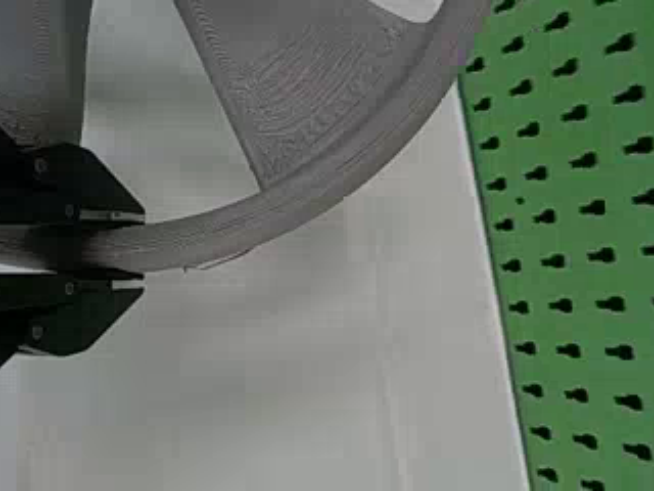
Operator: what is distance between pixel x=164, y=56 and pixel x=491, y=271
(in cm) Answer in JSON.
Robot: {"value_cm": 43.3}
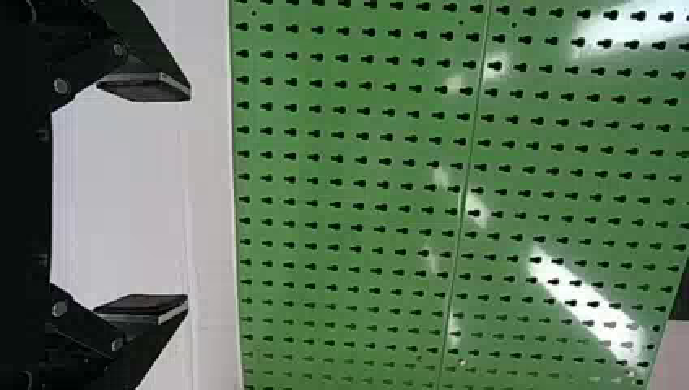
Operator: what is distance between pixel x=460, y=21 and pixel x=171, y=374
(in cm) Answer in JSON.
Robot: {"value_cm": 85.2}
